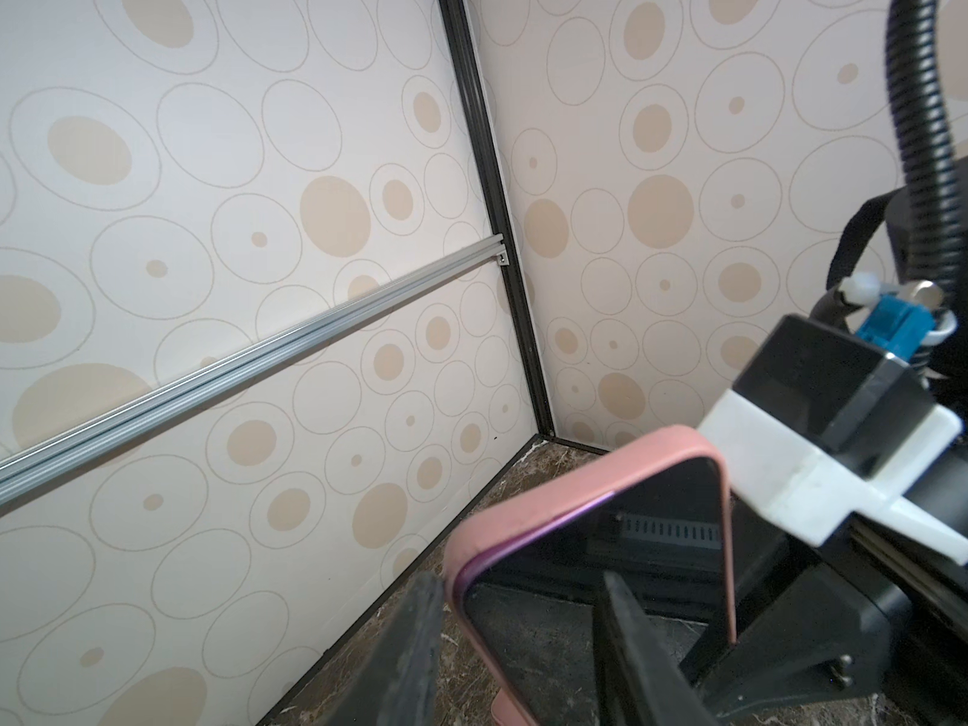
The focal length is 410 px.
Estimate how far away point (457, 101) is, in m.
0.748
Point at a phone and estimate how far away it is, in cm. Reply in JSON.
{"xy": [636, 515], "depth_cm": 9.6}
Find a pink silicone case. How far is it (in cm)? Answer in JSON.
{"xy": [495, 533], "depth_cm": 9.0}
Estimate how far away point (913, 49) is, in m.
0.103
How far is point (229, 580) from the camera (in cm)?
54.2
